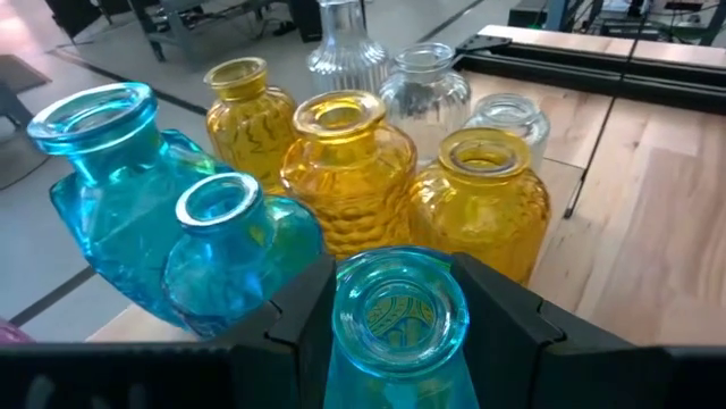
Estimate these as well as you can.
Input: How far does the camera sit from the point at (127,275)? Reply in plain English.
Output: The point at (127,275) is at a depth of 5.8 inches.
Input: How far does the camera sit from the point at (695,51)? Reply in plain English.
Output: The point at (695,51) is at a depth of 18.1 inches.
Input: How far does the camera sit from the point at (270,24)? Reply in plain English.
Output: The point at (270,24) is at a depth of 142.7 inches.
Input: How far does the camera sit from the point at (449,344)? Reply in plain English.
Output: The point at (449,344) is at a depth of 3.4 inches.
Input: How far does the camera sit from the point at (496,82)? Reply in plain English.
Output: The point at (496,82) is at a depth of 19.0 inches.
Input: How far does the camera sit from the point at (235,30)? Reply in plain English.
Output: The point at (235,30) is at a depth of 140.8 inches.
